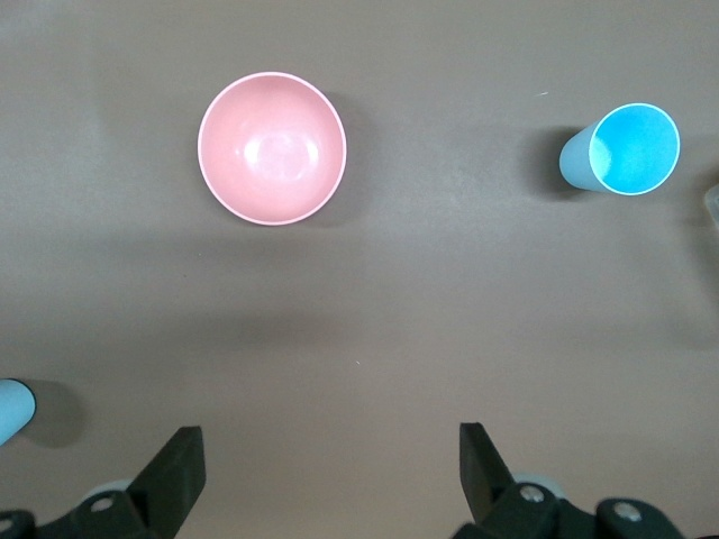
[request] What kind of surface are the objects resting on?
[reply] A smooth, slightly shiny grey-beige surface
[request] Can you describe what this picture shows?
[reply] A pink bowl and a light blue cup sit on a greyish surface, with another light blue object partly in view at the left edge and black gripper fingers at the bottom.
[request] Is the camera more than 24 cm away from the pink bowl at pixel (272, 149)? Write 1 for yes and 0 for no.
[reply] 1
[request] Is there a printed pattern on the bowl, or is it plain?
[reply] The bowl is plain, with a smooth, shiny finish.
